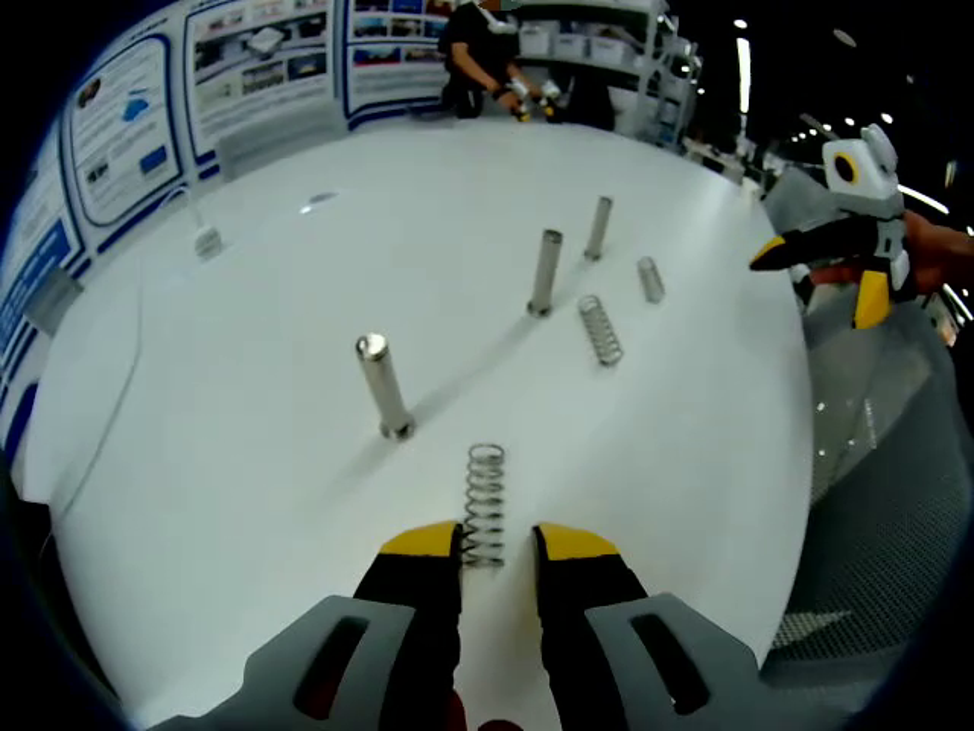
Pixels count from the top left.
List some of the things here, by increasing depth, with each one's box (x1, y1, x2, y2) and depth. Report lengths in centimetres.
1. silver metal pin: [355, 334, 415, 440]; 10.3 cm
2. metal spring: [461, 443, 505, 568]; 11.9 cm
3. metal spring: [578, 295, 624, 366]; 18.7 cm
4. silver metal pin: [527, 230, 563, 317]; 20.4 cm
5. silver metal pin: [638, 256, 665, 303]; 23.1 cm
6. silver metal pin: [584, 196, 613, 260]; 25.9 cm

